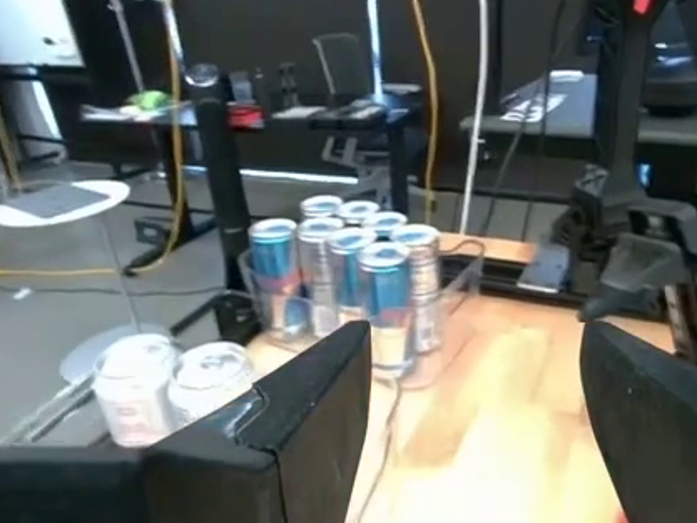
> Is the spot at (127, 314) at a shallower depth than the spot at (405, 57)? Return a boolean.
true
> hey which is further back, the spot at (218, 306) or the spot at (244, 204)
the spot at (244, 204)
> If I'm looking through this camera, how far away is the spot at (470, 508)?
about 0.42 meters
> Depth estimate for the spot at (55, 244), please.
about 3.43 meters
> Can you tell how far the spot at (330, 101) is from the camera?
about 2.60 meters
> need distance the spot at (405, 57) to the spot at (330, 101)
about 0.86 meters
